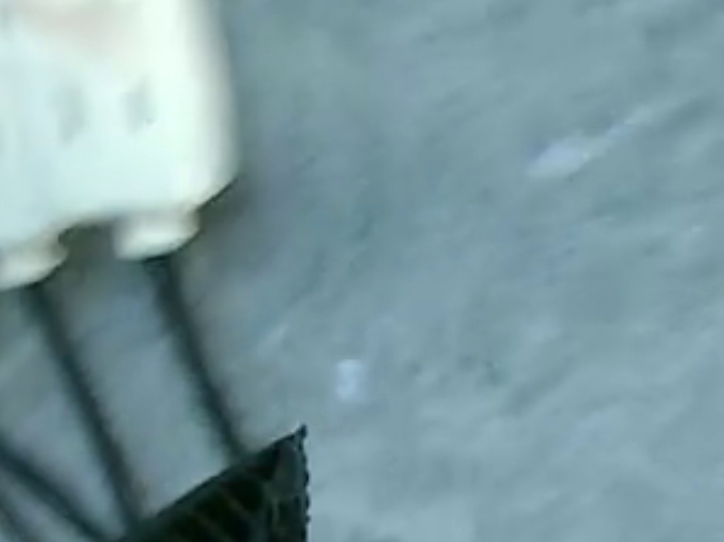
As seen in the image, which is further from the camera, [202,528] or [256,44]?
[256,44]

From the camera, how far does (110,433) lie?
0.224 m

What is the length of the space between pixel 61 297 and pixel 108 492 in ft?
0.141

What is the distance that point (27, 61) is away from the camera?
183mm

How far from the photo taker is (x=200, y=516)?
4.50 inches

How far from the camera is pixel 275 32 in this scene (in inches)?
7.62

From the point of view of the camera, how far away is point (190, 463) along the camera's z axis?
222mm

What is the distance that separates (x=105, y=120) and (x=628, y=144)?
8.7cm

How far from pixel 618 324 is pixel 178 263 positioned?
0.083 meters

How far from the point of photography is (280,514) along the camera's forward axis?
12.0 centimetres

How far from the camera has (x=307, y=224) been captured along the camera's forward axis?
203 millimetres

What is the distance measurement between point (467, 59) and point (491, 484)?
3.16 inches

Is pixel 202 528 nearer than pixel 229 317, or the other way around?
pixel 202 528

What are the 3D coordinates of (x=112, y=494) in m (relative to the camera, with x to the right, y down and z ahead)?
(-0.052, 0.047, 0.228)

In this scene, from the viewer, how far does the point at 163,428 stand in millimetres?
221

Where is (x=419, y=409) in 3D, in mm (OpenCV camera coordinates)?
(11, 27, 209)

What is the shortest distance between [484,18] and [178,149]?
0.056 meters

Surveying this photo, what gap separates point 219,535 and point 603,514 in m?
0.114

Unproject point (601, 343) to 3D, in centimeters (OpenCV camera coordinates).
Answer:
(4.3, 1.3, 19.7)

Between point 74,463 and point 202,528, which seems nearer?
point 202,528

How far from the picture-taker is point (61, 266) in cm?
21.5
